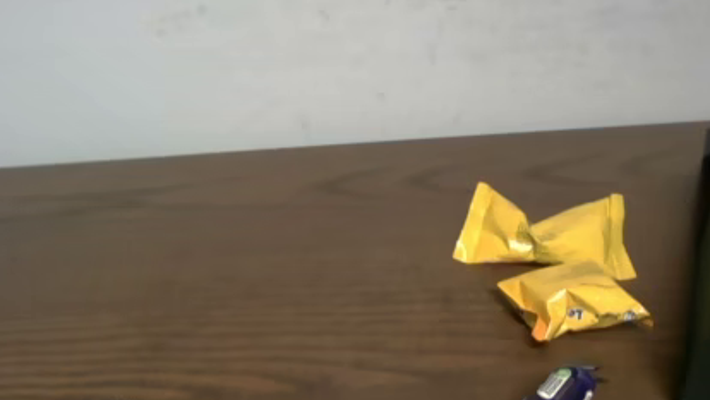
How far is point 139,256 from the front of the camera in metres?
0.444

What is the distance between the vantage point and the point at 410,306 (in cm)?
36.5

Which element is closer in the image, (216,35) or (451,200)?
(451,200)

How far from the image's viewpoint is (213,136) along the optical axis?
2.036ft

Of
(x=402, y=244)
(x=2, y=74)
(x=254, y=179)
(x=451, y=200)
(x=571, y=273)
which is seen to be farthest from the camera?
(x=2, y=74)

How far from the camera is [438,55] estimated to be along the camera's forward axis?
57.6 cm

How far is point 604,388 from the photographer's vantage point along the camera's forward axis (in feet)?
0.953

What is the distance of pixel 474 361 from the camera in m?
0.317

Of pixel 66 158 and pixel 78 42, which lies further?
pixel 66 158

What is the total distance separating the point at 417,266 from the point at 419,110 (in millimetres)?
248

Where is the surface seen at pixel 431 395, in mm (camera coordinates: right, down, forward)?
(42, 107, 297)

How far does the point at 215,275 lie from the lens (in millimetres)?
415

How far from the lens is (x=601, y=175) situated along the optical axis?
50.4 cm

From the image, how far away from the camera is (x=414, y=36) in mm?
567

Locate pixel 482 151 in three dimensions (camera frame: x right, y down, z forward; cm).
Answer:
(13.1, -4.8, 56.7)

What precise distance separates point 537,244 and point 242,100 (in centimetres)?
35.6

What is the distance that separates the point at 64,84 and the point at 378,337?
452 mm

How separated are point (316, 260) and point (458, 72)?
0.904ft

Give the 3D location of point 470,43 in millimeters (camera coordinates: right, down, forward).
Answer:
(118, -157, 570)

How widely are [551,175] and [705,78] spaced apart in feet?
0.753

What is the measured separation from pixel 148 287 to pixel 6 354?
9.4 centimetres

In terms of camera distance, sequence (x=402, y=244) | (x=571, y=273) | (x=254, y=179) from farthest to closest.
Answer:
(x=254, y=179) > (x=402, y=244) > (x=571, y=273)

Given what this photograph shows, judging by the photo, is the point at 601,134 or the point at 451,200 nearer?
the point at 451,200
